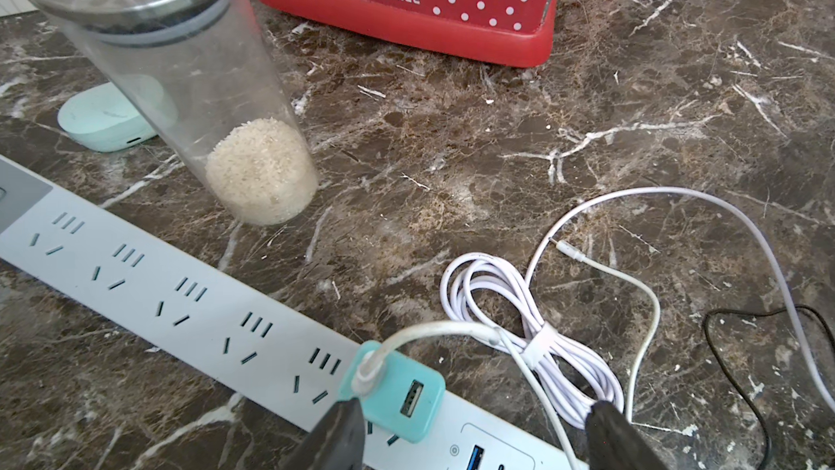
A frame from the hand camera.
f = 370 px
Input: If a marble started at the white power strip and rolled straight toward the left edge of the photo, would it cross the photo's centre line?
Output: no
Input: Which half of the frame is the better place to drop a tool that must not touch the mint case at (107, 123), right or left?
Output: right
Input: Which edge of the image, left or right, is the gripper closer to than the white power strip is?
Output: right
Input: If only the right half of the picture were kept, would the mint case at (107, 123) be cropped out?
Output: yes
